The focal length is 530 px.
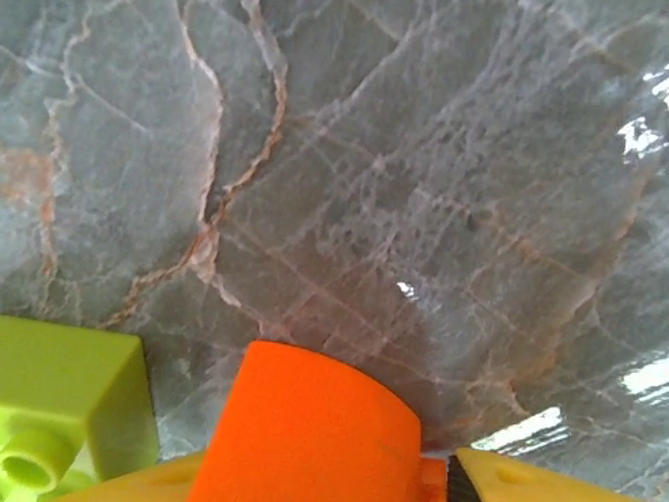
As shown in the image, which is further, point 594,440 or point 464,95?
point 594,440

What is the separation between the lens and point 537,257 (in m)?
0.072

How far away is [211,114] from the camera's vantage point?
0.068 m

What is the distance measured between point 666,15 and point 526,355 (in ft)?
0.158

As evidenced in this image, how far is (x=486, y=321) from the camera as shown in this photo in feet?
0.258

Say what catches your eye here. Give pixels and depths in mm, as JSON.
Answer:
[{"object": "curved orange brick", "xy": [303, 455], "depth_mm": 74}, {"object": "lime brick", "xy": [26, 414], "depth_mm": 75}]

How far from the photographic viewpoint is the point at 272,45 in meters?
0.063

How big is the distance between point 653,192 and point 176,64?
6.1 centimetres

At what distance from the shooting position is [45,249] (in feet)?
0.274

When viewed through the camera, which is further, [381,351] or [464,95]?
[381,351]

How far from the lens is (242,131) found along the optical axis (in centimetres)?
6.9

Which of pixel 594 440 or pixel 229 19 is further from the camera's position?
pixel 594 440

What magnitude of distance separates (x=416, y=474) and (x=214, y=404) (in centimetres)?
3.8

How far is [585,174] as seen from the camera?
0.065 m

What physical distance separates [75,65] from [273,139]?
0.026 m

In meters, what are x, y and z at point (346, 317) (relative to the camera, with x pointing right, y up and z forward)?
(0.002, -0.010, 0.082)

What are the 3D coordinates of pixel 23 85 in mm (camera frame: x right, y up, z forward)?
(-40, 22, 70)

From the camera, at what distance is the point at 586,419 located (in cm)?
8.6
